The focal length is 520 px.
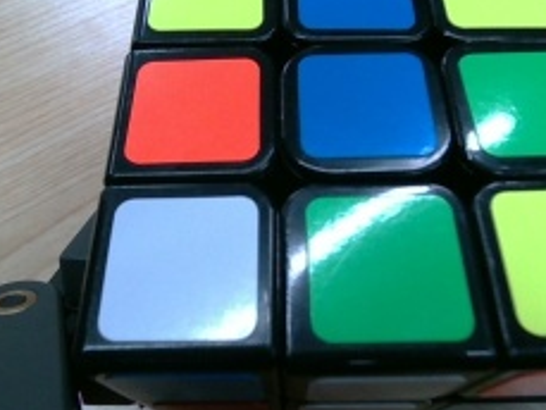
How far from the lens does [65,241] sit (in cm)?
11.3

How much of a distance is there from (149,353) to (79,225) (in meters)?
0.068

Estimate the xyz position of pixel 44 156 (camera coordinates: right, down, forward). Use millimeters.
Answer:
(-55, -12, 124)

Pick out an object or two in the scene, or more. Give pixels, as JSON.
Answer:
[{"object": "cube", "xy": [368, 148]}]

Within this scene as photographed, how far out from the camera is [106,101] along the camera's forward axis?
0.131 m

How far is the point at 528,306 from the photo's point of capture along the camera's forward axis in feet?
0.180

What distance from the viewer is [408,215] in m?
0.061

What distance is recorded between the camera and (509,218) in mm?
60

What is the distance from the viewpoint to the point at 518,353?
53 mm

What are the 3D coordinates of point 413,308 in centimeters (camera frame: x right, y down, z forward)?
(1.5, 1.1, 5.5)

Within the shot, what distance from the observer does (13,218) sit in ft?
0.381

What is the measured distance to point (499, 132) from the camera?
6.6 centimetres
